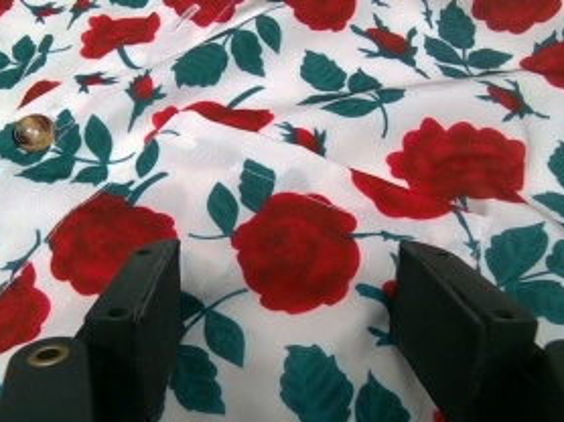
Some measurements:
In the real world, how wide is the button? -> Around 0.5in.
